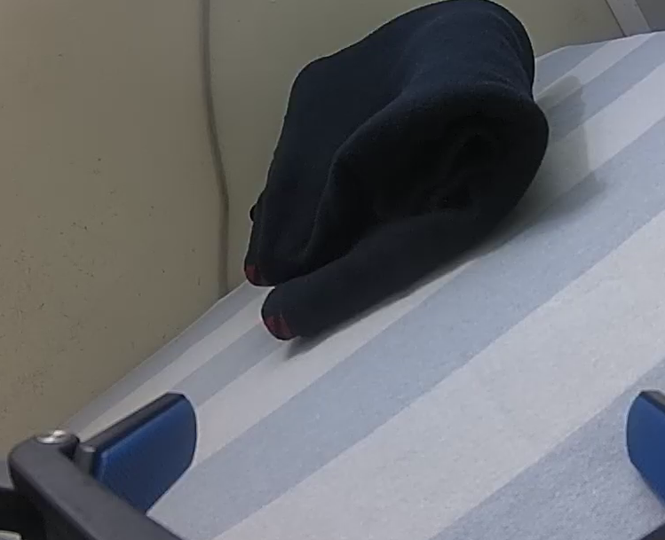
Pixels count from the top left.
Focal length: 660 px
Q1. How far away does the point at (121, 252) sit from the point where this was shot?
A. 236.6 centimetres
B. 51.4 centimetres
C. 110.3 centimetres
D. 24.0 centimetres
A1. B

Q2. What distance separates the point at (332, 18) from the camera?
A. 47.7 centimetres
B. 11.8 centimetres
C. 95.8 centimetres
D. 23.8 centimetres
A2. A

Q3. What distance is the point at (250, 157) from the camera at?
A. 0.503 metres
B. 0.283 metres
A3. A

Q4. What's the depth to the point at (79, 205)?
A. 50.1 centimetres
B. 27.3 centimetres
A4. A

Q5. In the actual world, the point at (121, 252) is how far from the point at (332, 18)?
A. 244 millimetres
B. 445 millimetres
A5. A

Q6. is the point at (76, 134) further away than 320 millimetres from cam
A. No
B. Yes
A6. B

